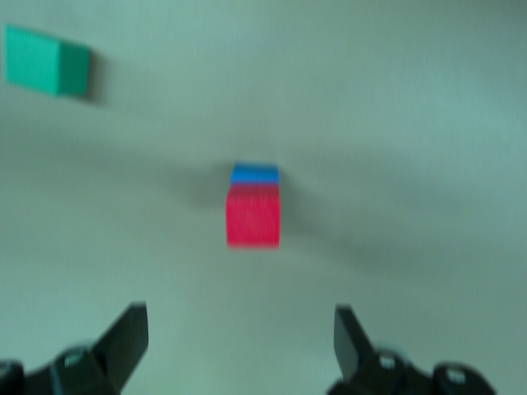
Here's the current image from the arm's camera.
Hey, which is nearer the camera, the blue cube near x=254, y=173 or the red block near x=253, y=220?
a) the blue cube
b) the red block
b)
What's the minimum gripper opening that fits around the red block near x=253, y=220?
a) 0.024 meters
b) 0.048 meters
b)
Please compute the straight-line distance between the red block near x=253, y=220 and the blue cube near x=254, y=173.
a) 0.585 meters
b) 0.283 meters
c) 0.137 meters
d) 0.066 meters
d)
